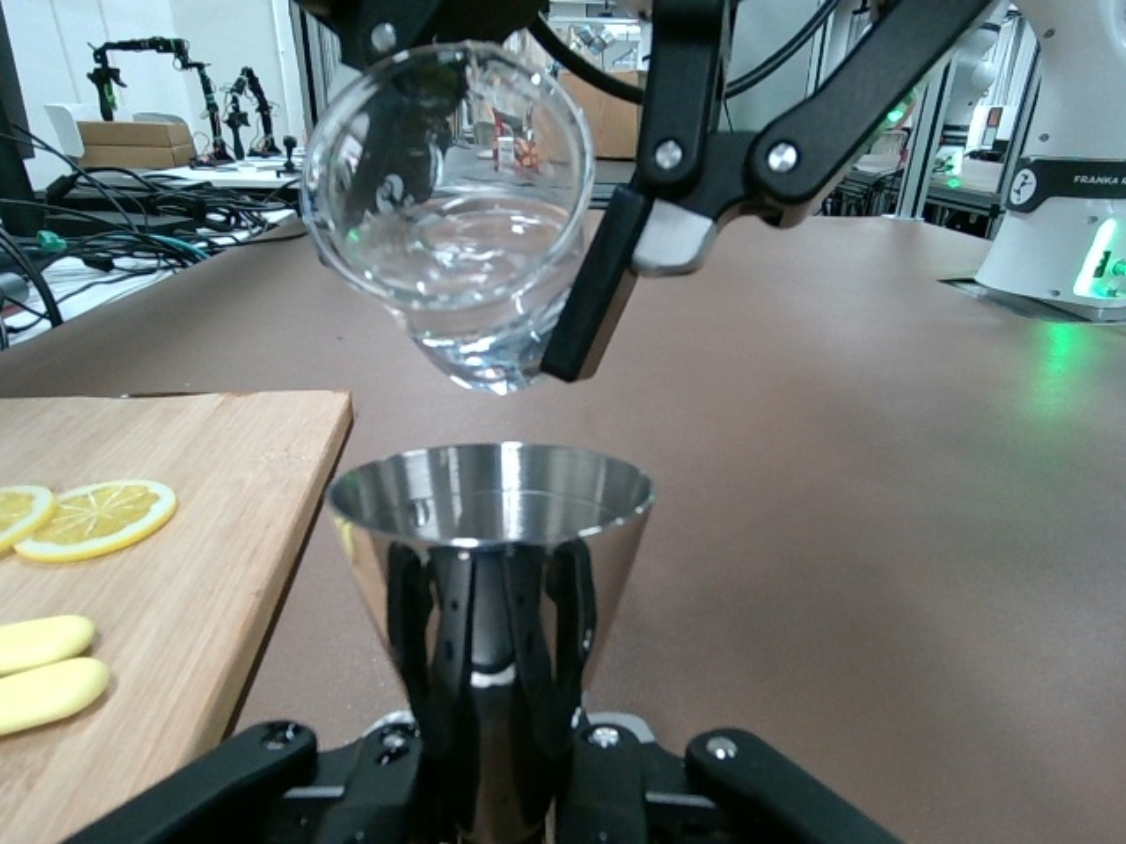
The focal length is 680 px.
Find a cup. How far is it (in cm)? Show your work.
Pixel: (451, 218)
Edge pixels: (308, 153), (581, 253)
Span in pixels = √((581 − 308)² + (253 − 153)²) = 291 px
Real span ≈ 6.8 cm
Distance = focal length × real span / span in pixels = 680 × 6.8 / 291 = 15.9 cm
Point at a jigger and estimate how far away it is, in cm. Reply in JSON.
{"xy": [489, 549], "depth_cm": 9.0}
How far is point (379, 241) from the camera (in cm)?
16.2
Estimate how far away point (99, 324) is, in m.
0.587
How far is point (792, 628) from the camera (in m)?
0.264
